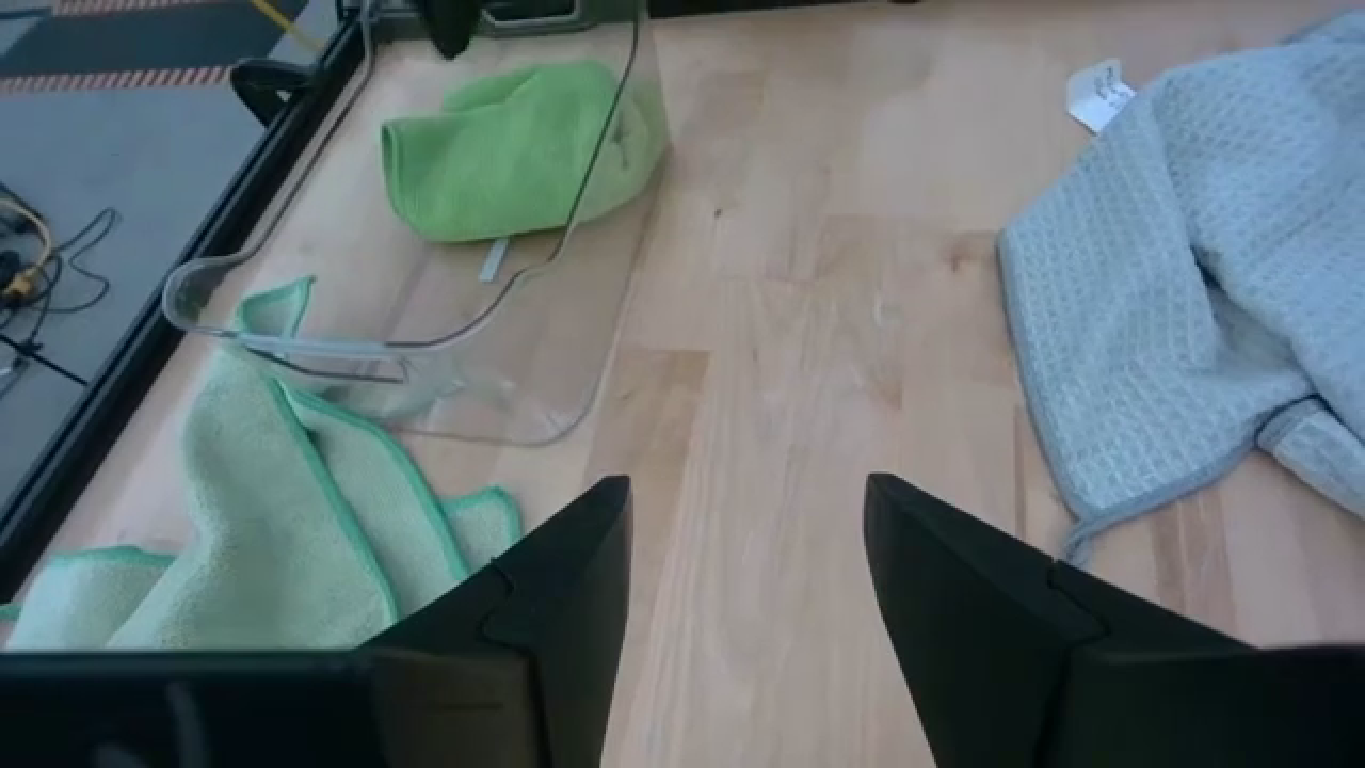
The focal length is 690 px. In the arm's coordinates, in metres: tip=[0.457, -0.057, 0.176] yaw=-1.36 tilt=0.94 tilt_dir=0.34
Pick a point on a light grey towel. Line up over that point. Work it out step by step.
Light grey towel: pixel (1182, 259)
Going straight down, the gripper lands at: (802, 699)
Offset right in the picture ≈ 0.170 m
Offset up in the picture ≈ 0.152 m
Picture right, in the arm's axes = (cos(yaw), sin(yaw)) = (cos(-1.36), sin(-1.36)) = (0.209, -0.978)
Picture up, in the arm's axes = (-sin(yaw), cos(yaw)) = (0.978, 0.209)
Move = offset right * picture right + offset up * picture up = 0.170 * (0.209, -0.978) + 0.152 * (0.978, 0.209) = (0.184, -0.134) m
Target = tip + move = (0.457, -0.057) + (0.184, -0.134) = (0.641, -0.191) m
Distance to move = sqrt(0.184^2 + (-0.134)^2) = 0.228 m
Lined up before moving (within 0.02 m)? 0.228 >= 0.02, so no
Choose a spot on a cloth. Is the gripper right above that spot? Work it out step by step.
Cloth: pixel (325, 553)
Going straight down, the gripper lands at: (802, 699)
Offset right in the picture ≈ -0.204 m
Offset up in the picture ≈ 0.064 m
Picture right, in the arm's axes = (cos(yaw), sin(yaw)) = (cos(-1.36), sin(-1.36)) = (0.209, -0.978)
Picture up, in the arm's axes = (-sin(yaw), cos(yaw)) = (0.978, 0.209)
Move = offset right * picture right + offset up * picture up = -0.204 * (0.209, -0.978) + 0.064 * (0.978, 0.209) = (0.020, 0.213) m
Target = tip + move = (0.457, -0.057) + (0.020, 0.213) = (0.477, 0.156) m
Distance to move = sqrt(0.020^2 + 0.213^2) = 0.214 m
Lined up (within 0.02 m)? 0.214 >= 0.02, so no
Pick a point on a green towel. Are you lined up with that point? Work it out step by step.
Green towel: pixel (485, 161)
Going straight down, the gripper lands at: (802, 699)
Offset right in the picture ≈ -0.147 m
Offset up in the picture ≈ 0.274 m
Picture right, in the arm's axes = (cos(yaw), sin(yaw)) = (cos(-1.36), sin(-1.36)) = (0.209, -0.978)
Picture up, in the arm's axes = (-sin(yaw), cos(yaw)) = (0.978, 0.209)
Move = offset right * picture right + offset up * picture up = -0.147 * (0.209, -0.978) + 0.274 * (0.978, 0.209) = (0.237, 0.201) m
Target = tip + move = (0.457, -0.057) + (0.237, 0.201) = (0.694, 0.144) m
Distance to move = sqrt(0.237^2 + 0.201^2) = 0.311 m
Lined up (within 0.02 m)? 0.311 >= 0.02, so no
